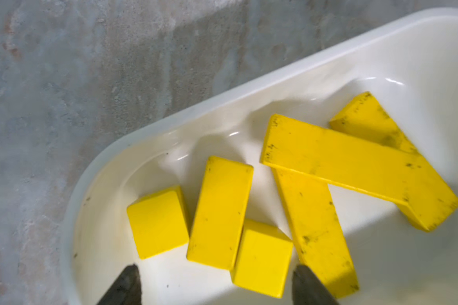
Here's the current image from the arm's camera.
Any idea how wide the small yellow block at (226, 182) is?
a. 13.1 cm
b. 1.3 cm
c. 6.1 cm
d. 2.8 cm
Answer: d. 2.8 cm
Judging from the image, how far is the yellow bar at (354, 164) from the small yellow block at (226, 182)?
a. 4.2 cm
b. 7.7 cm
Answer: b. 7.7 cm
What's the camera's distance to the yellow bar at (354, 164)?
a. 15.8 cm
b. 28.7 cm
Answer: a. 15.8 cm
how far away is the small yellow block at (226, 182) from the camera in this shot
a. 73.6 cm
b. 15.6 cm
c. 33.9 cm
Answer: b. 15.6 cm
